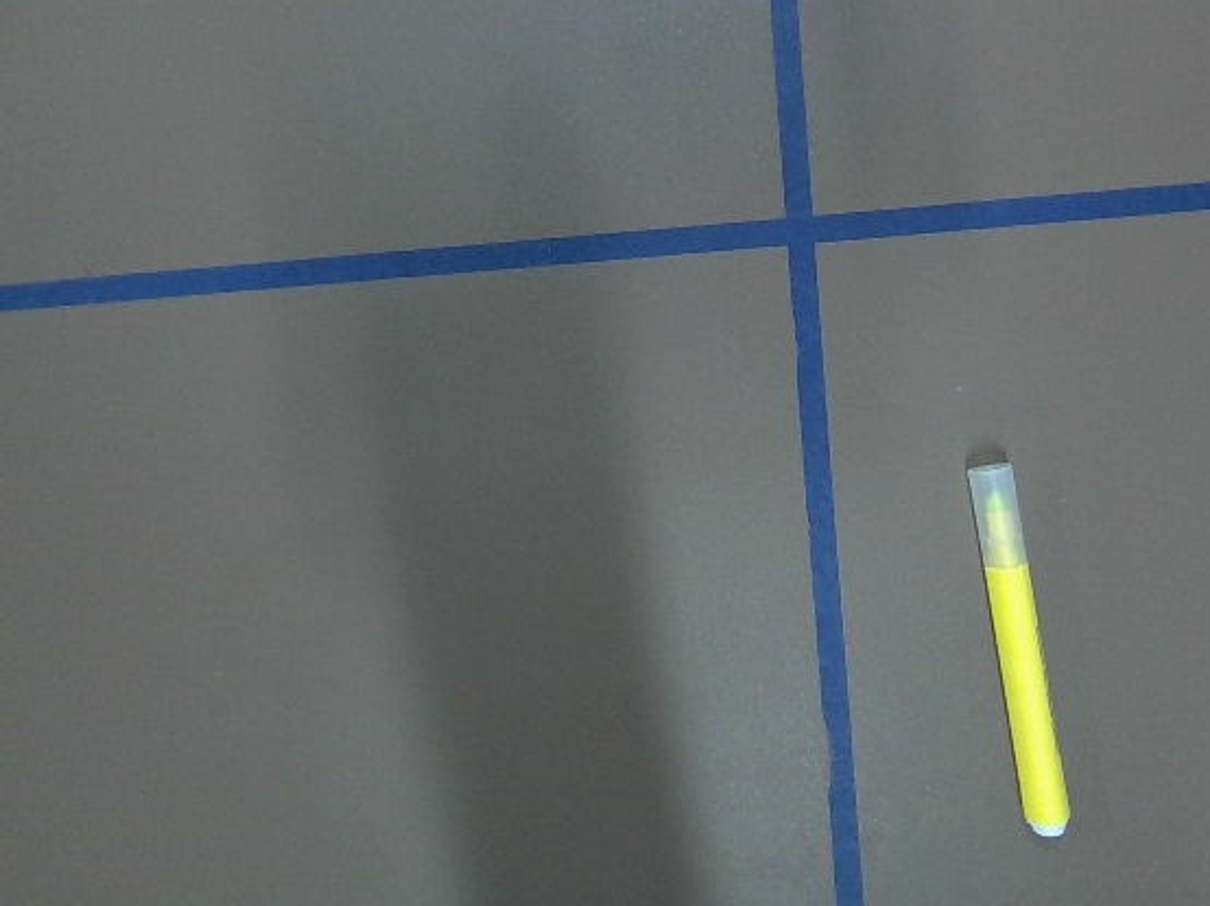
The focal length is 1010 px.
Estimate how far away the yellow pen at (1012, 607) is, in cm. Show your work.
Actual size ≈ 13.4 cm
Edge pixels: (989, 466), (1050, 837)
Apparent size = √((1050 − 989)² + (837 − 466)²) = 376 px
Distance from the camera = focal length × actual size ÷ apparent size = 1010 × 13.4 ÷ 376 = 36.0 cm
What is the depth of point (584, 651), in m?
0.376
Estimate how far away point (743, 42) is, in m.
0.368
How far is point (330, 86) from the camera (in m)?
0.375
